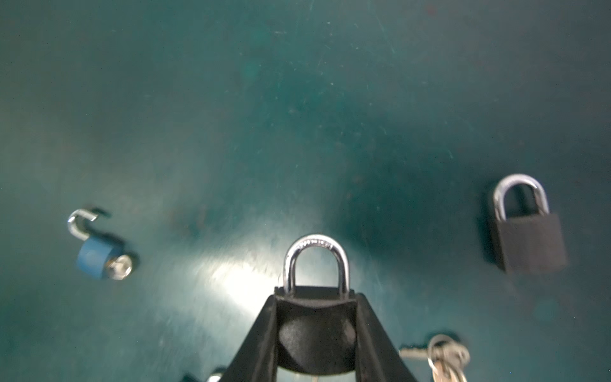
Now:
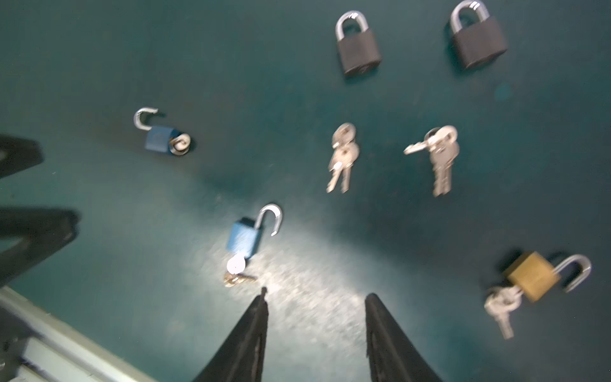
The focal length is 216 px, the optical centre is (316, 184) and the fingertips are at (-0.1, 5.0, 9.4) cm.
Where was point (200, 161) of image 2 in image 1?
[143, 291]
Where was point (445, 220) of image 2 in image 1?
out of view
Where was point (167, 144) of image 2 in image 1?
[103, 266]
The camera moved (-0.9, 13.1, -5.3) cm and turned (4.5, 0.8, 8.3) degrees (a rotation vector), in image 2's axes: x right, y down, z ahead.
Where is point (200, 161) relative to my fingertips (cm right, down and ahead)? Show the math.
Match in image 1: (143, 291)
Lens distortion: small
Corrected for the turn = (143, 291) rotated by (-4.5, -0.8, -8.3) degrees = (149, 340)
Disparity in y = 340 - 161 = 179 px
Pixels from centre = 340 - 184 = 156 px
Depth = (focal length * move down - pixels from centre * move ahead) / disparity = (216 * 13.1 - 156 * (-5.3)) / 179 = (2829.6 - (-826.8)) / 179 = 3656.4 / 179 = 20.4 cm
Right of the camera: about -11.0 cm
Down from the camera: about -2.0 cm
Offset = (right, down, depth) - fingertips = (-11.0, -2.0, 20.4) - (-0.1, 5.0, 9.4) = (-10.9, -7.0, 11.0) cm
If I closed now, would that point be between the fingertips? no
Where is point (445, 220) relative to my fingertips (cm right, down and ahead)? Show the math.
Match in image 1: out of view, so can't triangulate
Estimated depth: about 17.6 cm
Right of the camera = (x - centre x) * depth / focal length = (445 - 316) * 17.6 / 216 = 10.5 cm
Down from the camera = (y - centre y) * depth / focal length = (220 - 184) * 17.6 / 216 = 2.9 cm
Offset = (right, down, depth) - fingertips = (10.5, 2.9, 17.6) - (-0.1, 5.0, 9.4) = (10.6, -2.1, 8.2) cm
If I closed now, would that point be between the fingertips? no
